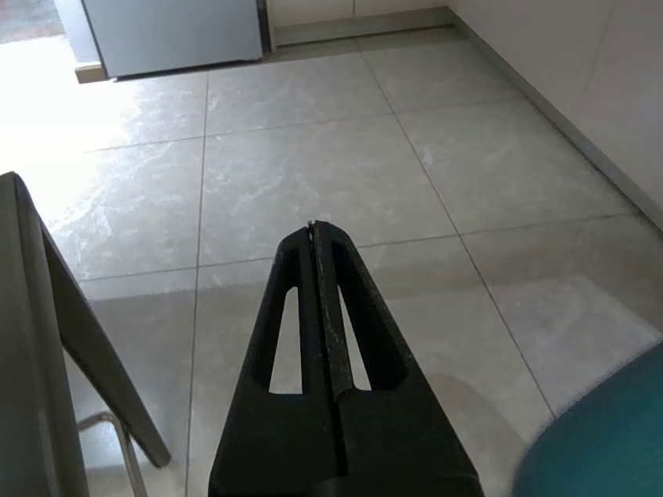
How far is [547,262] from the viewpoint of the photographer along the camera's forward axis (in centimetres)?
114.6

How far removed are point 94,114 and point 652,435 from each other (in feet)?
6.03

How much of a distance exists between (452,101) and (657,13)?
0.70 m

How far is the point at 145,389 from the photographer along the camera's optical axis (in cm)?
89.1

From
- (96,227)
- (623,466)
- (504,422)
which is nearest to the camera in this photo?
(623,466)

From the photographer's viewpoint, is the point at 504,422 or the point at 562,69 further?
the point at 562,69

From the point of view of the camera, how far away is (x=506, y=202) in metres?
1.29

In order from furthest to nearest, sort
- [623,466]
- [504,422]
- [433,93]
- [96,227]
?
[433,93] > [96,227] > [504,422] > [623,466]

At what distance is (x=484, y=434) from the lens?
840 millimetres

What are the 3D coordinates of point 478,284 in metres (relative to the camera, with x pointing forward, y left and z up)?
(1.090, -0.302, -0.075)

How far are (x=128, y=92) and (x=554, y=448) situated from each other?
6.269 feet

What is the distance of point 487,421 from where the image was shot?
0.86 m

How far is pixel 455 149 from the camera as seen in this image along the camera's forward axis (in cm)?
146.7

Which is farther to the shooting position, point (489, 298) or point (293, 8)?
point (293, 8)

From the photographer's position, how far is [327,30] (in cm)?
204.5

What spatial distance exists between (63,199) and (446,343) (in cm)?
106.8

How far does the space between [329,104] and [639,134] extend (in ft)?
2.92

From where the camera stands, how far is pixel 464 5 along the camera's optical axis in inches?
68.70

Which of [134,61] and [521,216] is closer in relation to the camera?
[521,216]

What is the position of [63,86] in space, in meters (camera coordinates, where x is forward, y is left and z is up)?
(1.841, 1.032, 0.627)

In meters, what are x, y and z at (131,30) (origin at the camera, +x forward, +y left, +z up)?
(1.787, 0.734, 0.803)

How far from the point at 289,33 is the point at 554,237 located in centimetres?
134.7

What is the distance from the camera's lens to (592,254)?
117.0cm
